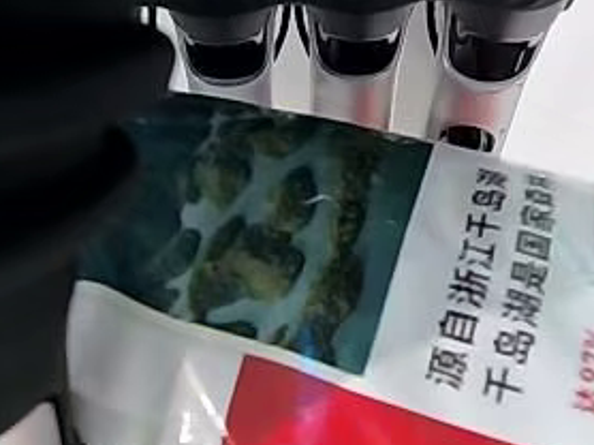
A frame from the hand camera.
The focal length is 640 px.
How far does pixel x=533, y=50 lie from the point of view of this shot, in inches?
4.6
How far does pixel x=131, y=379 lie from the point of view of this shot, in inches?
3.1
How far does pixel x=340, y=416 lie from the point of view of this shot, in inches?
2.9
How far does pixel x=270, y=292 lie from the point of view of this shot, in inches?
3.2
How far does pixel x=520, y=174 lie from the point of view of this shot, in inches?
3.4
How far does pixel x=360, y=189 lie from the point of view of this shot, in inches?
3.3
